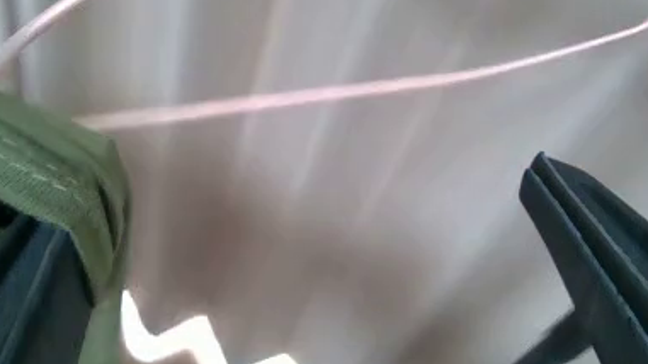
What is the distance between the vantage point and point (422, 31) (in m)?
0.507

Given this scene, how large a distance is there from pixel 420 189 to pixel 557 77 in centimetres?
18.9

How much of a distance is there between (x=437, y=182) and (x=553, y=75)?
170mm

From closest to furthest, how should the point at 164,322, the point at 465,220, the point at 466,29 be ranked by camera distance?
1. the point at 466,29
2. the point at 465,220
3. the point at 164,322

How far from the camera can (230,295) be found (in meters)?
0.844

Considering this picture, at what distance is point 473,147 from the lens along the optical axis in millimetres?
600

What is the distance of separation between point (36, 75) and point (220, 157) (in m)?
0.215

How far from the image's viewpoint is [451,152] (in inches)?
23.94

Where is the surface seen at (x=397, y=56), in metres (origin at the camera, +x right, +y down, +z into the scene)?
(0.068, -0.117, 0.527)

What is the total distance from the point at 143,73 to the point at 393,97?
0.254m

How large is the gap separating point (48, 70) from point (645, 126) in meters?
0.610

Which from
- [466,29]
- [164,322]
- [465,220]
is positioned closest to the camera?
[466,29]

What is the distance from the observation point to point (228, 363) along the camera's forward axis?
96.7cm

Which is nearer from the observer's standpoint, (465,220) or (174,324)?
(465,220)

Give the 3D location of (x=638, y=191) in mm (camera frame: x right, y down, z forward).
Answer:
(343, 11, 624)

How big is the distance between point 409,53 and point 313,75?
0.093 metres

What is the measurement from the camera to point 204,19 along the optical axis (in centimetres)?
50.9

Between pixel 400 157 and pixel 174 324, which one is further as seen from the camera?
pixel 174 324

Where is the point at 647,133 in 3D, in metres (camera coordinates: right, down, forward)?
(0.321, -0.048, 0.571)

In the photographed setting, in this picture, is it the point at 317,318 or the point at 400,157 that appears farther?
the point at 317,318

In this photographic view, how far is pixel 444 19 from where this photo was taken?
498 mm

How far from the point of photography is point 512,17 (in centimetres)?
49.5

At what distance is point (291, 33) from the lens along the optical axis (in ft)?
1.693
